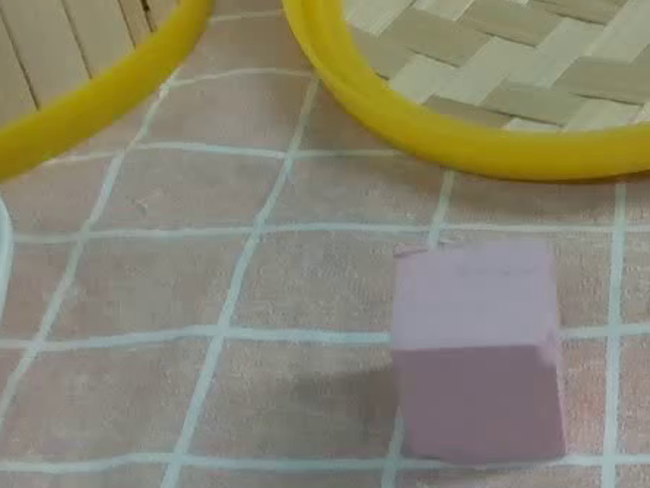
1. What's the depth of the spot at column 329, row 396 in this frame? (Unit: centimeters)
31.1cm
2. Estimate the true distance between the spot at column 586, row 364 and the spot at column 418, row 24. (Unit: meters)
0.156m
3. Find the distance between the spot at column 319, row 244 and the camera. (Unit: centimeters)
35.6cm
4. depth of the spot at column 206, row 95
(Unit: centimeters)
42.4cm
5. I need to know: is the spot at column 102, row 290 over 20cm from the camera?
yes
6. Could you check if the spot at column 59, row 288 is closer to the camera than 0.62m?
yes
